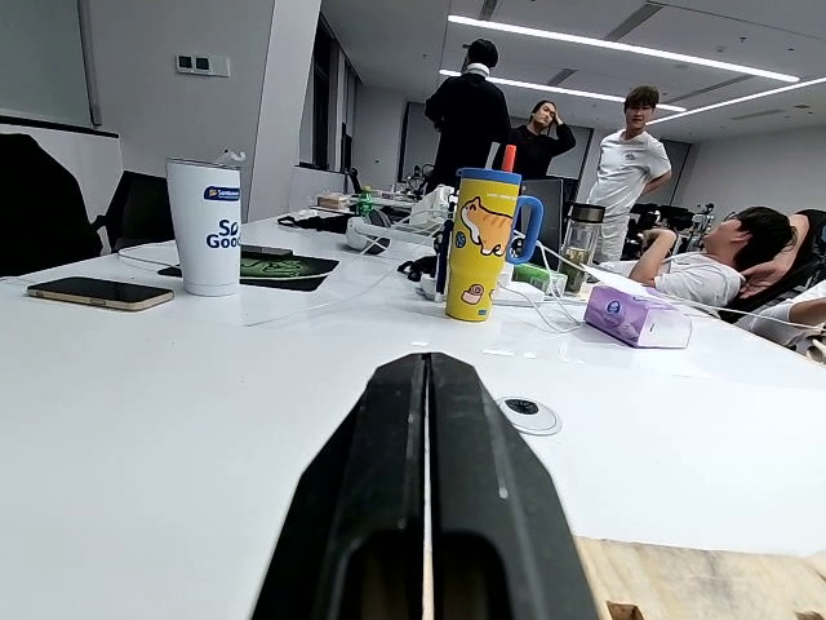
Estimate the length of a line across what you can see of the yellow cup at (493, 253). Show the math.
Physical size ~ 20.7 cm
Endpoints: (485, 319), (504, 171)
Size in pixels = sqrt((504 - 485)**2 + (319 - 171)**2) = 149 px
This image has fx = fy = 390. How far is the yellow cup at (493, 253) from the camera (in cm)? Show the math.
Depth = focal length * physical size / size in pixels = 390 * 20.7 / 149 = 54.2 cm
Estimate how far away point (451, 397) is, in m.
0.075
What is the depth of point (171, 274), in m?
0.603
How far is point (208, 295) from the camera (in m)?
0.539
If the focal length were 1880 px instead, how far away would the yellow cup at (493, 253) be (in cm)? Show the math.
Depth = focal length * physical size / size in pixels = 1880 * 20.7 / 149 = 261.2 cm
